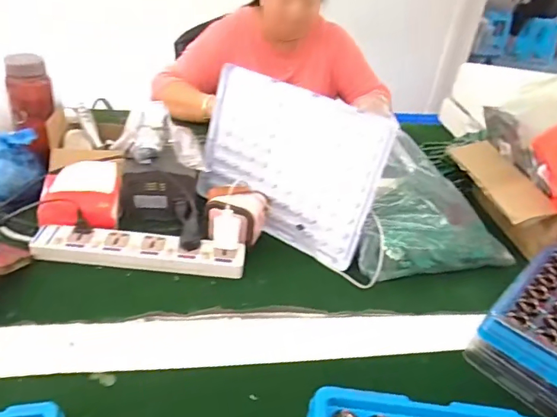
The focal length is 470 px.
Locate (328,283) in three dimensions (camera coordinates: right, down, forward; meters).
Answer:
(0.079, 0.119, 0.745)

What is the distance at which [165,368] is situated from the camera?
59.6 cm

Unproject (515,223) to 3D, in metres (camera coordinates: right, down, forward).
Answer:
(0.383, 0.024, 0.762)

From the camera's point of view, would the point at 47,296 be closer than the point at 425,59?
Yes

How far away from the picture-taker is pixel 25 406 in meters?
0.508

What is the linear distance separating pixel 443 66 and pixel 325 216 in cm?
160.4

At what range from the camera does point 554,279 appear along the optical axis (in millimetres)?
685

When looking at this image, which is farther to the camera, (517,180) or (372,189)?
(517,180)

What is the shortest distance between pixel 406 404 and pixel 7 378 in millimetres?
460

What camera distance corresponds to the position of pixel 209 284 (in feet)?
2.335

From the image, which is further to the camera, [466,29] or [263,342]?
[466,29]

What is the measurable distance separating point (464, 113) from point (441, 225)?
53.3 cm

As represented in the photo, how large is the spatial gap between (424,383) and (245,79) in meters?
0.565

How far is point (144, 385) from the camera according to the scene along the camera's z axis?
57.4 cm

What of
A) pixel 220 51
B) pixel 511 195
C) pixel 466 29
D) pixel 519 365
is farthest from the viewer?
pixel 466 29

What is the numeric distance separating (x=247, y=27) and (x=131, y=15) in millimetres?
513

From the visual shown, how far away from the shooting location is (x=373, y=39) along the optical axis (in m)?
2.214

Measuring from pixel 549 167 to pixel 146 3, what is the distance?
4.190ft

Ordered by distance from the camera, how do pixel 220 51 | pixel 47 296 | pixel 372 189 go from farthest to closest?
pixel 220 51 → pixel 372 189 → pixel 47 296

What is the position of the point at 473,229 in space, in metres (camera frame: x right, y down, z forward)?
(0.328, 0.035, 0.791)

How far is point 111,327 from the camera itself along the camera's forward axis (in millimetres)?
634

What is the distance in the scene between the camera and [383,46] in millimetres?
2208

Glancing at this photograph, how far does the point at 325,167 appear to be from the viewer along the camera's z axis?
0.770 m
